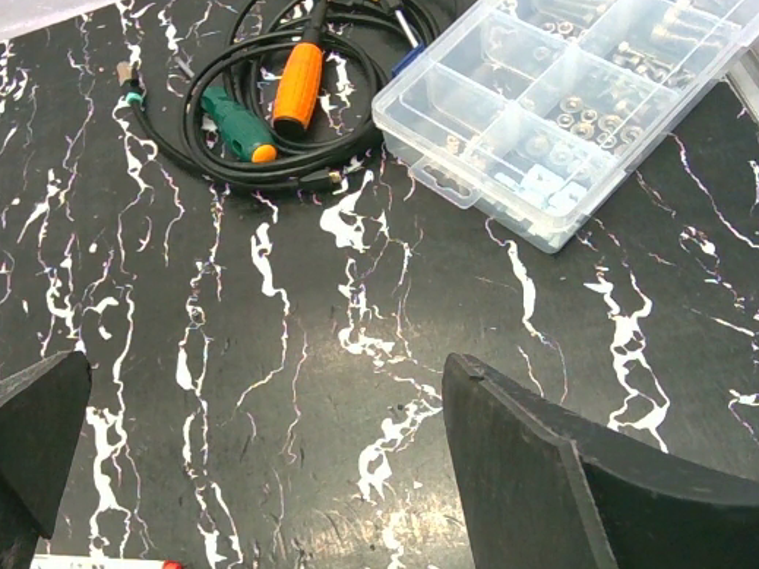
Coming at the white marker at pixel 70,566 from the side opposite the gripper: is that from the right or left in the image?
left

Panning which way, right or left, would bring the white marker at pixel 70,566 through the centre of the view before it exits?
left

